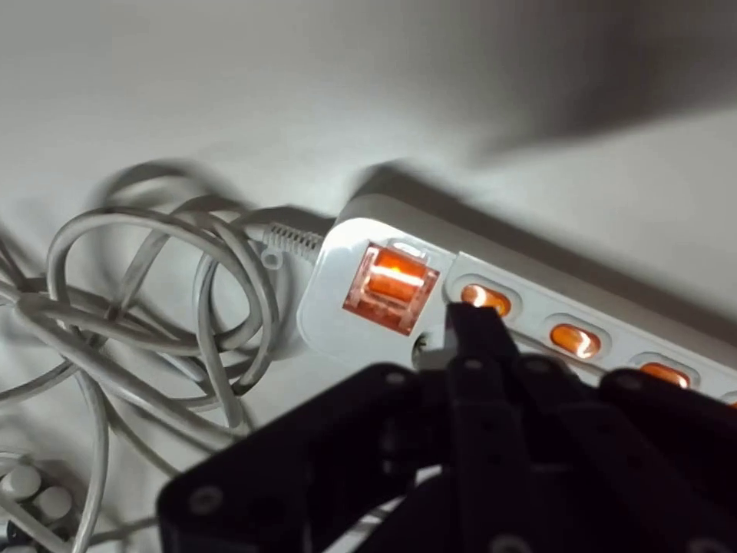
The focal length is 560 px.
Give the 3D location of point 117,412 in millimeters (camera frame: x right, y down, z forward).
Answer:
(-152, 83, 343)

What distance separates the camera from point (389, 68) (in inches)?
9.54

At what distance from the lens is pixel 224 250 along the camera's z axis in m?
0.264

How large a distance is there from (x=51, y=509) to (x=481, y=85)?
37.5 centimetres

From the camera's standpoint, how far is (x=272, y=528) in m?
0.088

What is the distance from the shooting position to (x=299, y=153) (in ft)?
0.866

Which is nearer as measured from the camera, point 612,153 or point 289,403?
point 612,153

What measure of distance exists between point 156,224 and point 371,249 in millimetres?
99

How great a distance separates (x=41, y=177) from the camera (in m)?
0.293

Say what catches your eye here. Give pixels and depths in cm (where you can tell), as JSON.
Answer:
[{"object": "big main switch", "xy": [391, 289], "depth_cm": 24.1}, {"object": "end rocker", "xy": [485, 298]}]

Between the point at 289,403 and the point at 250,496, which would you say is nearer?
the point at 250,496

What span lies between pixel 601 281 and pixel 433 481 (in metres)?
0.201

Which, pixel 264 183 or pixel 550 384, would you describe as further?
pixel 264 183

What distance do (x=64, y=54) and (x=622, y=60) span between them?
24.7 cm

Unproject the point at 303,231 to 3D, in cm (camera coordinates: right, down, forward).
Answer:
(-3.1, -2.1, 27.0)

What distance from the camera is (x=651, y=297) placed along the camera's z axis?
0.265m

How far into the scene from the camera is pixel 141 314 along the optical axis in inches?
12.42

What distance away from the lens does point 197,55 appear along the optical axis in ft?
0.832
